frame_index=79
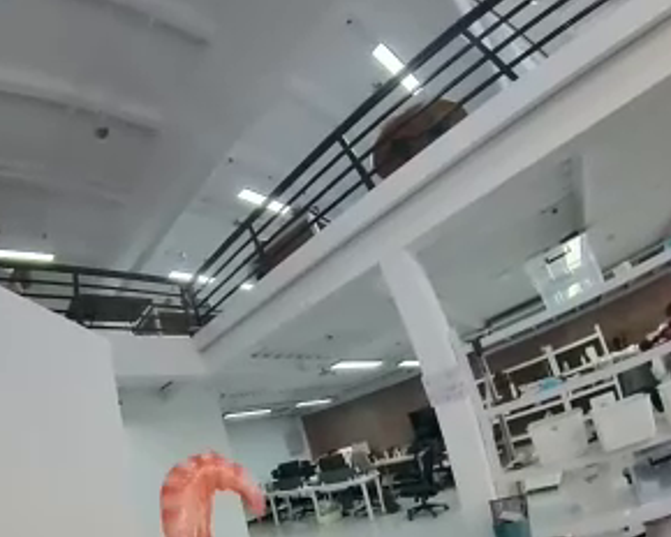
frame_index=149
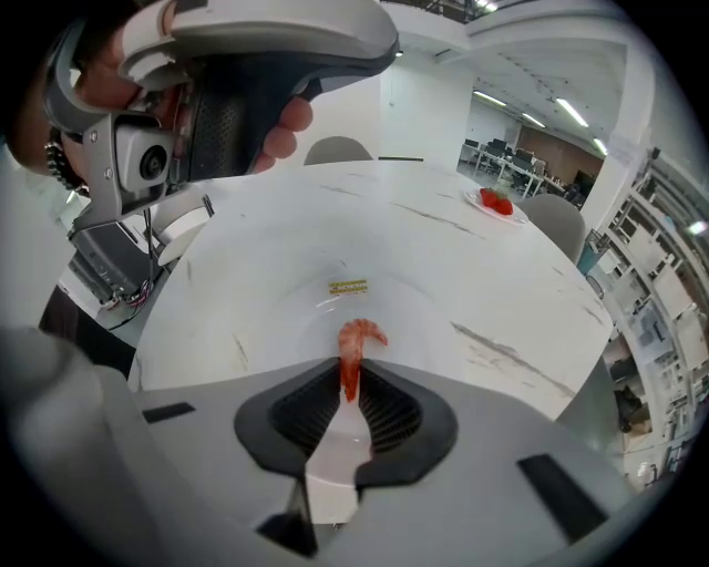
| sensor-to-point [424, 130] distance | 10 feet |
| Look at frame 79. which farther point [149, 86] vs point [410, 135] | point [149, 86] |
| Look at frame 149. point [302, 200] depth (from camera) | 1 foot |
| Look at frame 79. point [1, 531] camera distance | 2 feet |
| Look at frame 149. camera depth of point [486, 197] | 1 foot |
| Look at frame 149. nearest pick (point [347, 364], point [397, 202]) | point [347, 364] |
